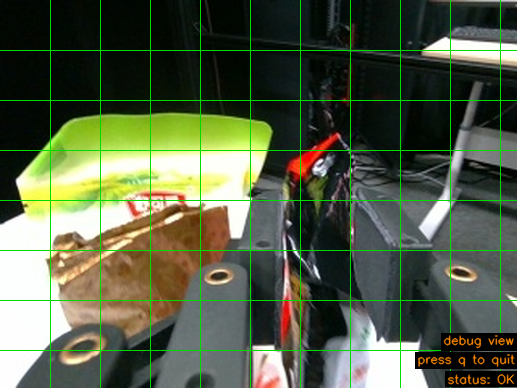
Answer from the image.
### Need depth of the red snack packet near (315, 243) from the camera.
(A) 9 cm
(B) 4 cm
(A)

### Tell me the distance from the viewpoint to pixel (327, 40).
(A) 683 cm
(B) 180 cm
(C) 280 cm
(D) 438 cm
(B)

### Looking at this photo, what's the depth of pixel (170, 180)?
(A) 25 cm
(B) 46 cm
(A)

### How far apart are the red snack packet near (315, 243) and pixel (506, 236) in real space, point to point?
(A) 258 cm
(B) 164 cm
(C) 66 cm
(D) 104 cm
(B)

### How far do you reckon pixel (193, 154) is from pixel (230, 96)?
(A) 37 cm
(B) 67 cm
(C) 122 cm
(C)

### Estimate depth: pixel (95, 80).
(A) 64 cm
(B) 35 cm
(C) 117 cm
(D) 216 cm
(C)

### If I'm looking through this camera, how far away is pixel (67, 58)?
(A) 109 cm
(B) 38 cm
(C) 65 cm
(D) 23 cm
(A)

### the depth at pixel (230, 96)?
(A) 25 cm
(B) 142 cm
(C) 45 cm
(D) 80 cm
(B)

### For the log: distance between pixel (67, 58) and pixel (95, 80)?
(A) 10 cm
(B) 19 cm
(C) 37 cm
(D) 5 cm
(A)

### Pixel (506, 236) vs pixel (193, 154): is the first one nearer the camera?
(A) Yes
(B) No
(B)

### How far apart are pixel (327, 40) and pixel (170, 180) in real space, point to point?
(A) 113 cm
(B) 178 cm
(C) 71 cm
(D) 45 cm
(B)

